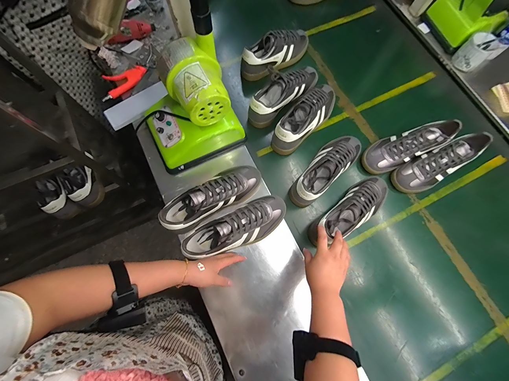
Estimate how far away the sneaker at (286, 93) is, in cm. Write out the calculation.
Edge pixels: (249, 123), (313, 67)
Actual span across the line of sight ≈ 25.8 cm
Apparent span = √((313 − 249)² + (123 − 67)²) = 85 px
Focal length ≈ 220 px
Distance = focal length × actual span / apparent span = 220 × 25.8 / 85 = 66.8 cm
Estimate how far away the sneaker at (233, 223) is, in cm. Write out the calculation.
Edge pixels: (182, 254), (285, 204)
Actual span across the line of sight ≈ 27.2 cm
Apparent span = √((285 − 182)² + (254 − 204)²) = 114 px
Distance = focal length × actual span / apparent span = 220 × 27.2 / 114 = 52.5 cm
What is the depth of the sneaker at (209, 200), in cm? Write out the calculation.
Edge pixels: (161, 224), (259, 171)
Actual span across the line of sight ≈ 27.5 cm
Apparent span = √((259 − 161)² + (224 − 171)²) = 111 px
Distance = focal length × actual span / apparent span = 220 × 27.5 / 111 = 54.5 cm
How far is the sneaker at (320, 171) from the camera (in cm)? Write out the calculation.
Edge pixels: (355, 137), (292, 202)
Actual span across the line of sight ≈ 25.6 cm
Apparent span = √((355 − 292)² + (202 − 137)²) = 91 px
Distance = focal length × actual span / apparent span = 220 × 25.6 / 91 = 61.9 cm
